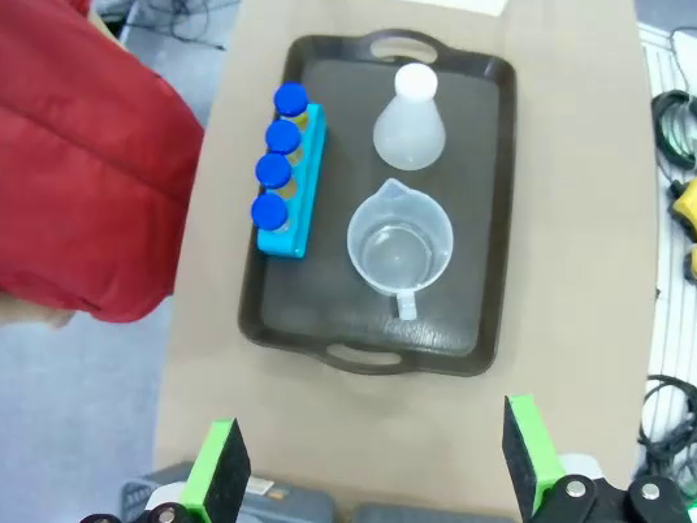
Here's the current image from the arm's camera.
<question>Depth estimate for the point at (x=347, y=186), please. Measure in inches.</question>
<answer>It's 21.7 inches away.</answer>
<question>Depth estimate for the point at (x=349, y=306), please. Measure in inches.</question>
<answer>It's 20.9 inches away.</answer>
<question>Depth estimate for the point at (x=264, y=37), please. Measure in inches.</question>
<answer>It's 23.4 inches away.</answer>
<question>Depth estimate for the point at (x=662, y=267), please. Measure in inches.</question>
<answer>It's 25.5 inches away.</answer>
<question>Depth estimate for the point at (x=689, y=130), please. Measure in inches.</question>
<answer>It's 26.1 inches away.</answer>
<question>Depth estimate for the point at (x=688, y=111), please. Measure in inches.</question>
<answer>It's 26.1 inches away.</answer>
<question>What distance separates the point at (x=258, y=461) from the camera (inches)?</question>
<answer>Depth: 20.3 inches.</answer>
